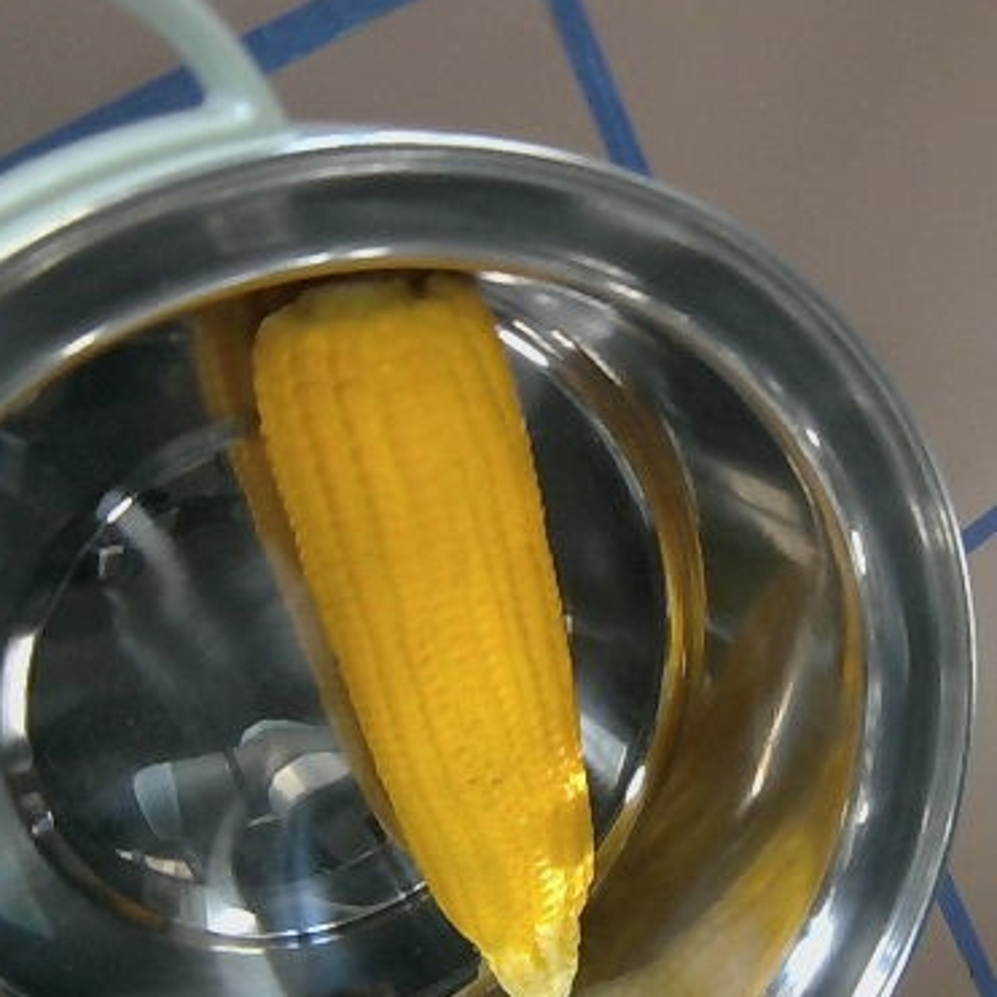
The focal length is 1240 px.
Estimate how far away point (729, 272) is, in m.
0.214
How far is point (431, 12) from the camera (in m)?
0.297
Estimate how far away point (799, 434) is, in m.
0.240
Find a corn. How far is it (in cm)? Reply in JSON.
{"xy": [399, 452], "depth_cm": 23.0}
